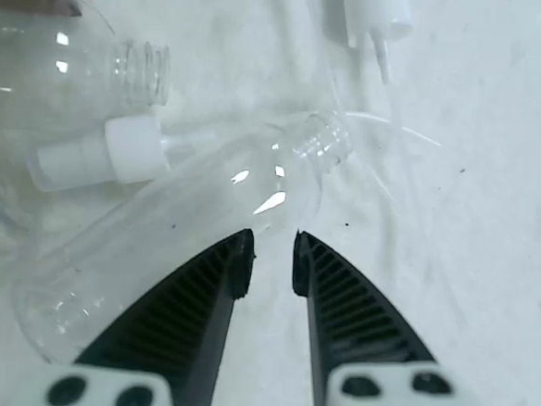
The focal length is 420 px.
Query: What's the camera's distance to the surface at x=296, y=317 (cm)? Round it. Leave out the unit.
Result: 18
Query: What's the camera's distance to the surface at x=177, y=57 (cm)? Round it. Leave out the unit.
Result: 17
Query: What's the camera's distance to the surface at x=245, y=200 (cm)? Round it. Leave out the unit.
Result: 17
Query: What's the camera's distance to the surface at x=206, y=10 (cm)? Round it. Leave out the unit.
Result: 17
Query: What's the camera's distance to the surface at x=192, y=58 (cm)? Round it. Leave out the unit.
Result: 17
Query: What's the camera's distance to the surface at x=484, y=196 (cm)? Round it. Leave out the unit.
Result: 19
